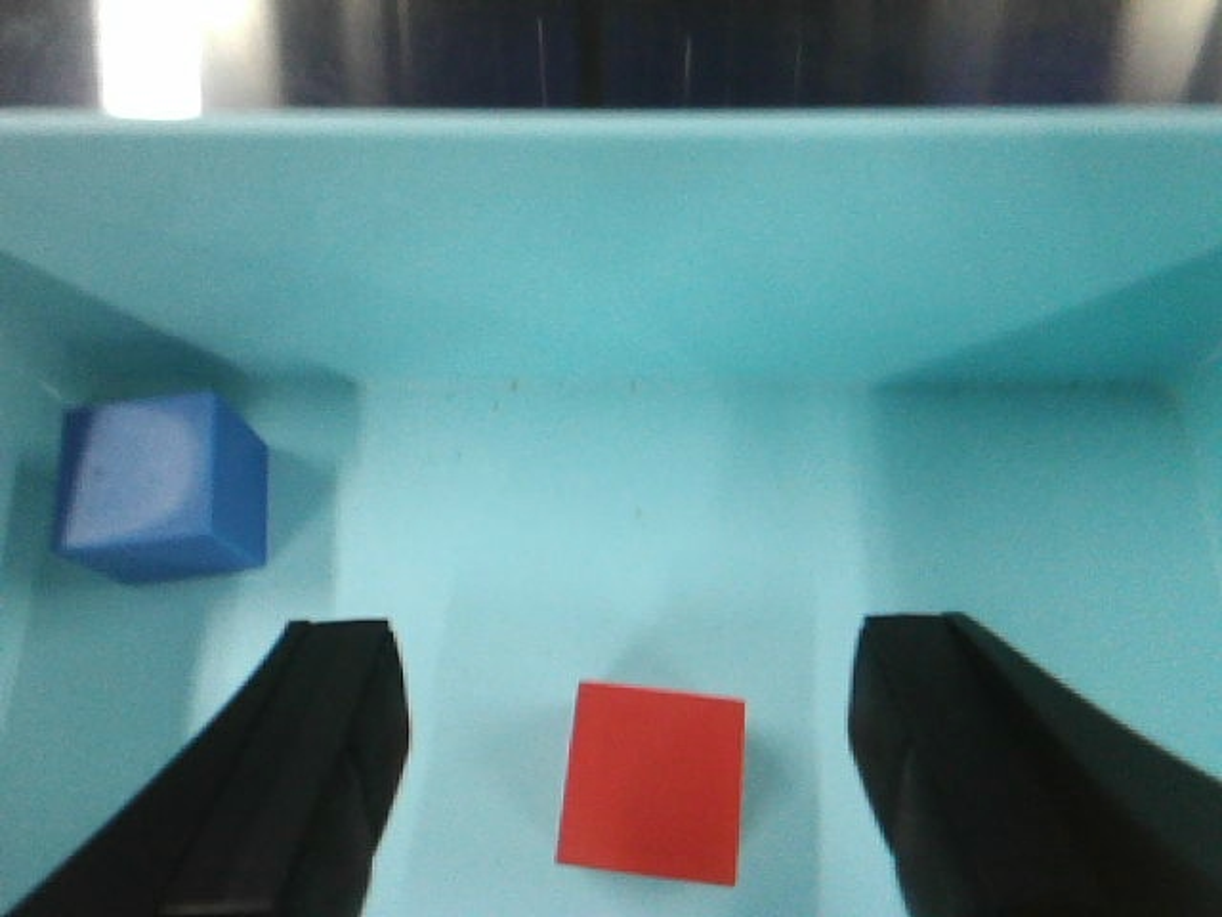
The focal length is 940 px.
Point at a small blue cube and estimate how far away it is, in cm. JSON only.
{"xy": [163, 476], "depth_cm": 21.5}
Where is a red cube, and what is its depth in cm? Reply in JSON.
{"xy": [655, 755], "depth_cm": 19.2}
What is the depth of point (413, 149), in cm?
17.9
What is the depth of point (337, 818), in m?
0.09
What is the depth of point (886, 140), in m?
0.18
